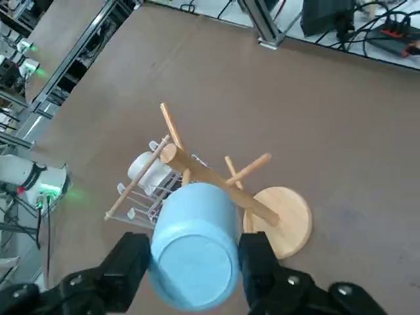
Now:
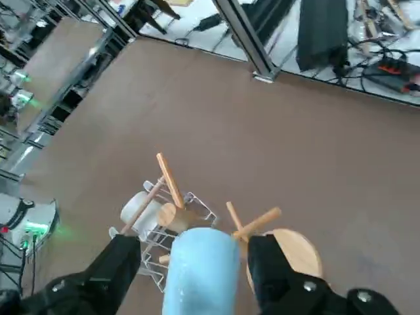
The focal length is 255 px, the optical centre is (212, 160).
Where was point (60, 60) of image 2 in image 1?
[65, 28]
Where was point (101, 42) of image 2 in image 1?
[105, 9]
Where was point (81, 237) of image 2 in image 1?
[91, 198]
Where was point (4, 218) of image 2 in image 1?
[19, 179]
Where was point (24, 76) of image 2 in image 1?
[29, 45]
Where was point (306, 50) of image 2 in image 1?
[312, 14]
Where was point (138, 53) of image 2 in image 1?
[143, 20]
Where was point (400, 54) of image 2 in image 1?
[403, 17]
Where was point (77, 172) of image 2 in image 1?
[85, 138]
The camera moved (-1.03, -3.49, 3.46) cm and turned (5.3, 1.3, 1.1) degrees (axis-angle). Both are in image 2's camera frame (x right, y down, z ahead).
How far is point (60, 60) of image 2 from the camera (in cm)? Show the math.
Match in image 1: (65, 28)
Lens distortion: small
Corrected for the turn = (65, 28) rotated by (-5.3, -1.3, -1.1) degrees = (61, 58)
Parallax in y = 58 - 60 = -2 px, too small to triangulate
Depth ≈ 259.4 cm
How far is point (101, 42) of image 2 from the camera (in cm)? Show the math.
Match in image 1: (105, 9)
Lens distortion: small
Corrected for the turn = (105, 9) rotated by (-5.3, -1.3, -1.1) degrees = (101, 40)
Parallax in y = 40 - 42 = -2 px, too small to triangulate
Depth ≈ 209.8 cm
